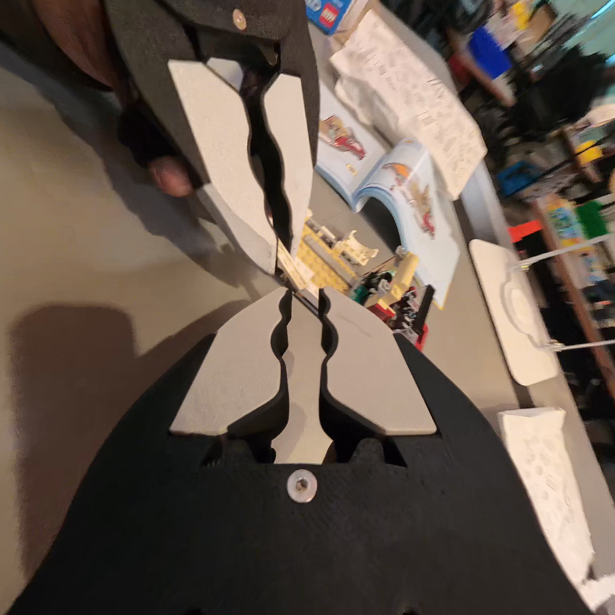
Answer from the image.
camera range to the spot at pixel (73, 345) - 5.2 inches
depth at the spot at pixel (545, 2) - 127.9 inches
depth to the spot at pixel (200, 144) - 4.1 inches
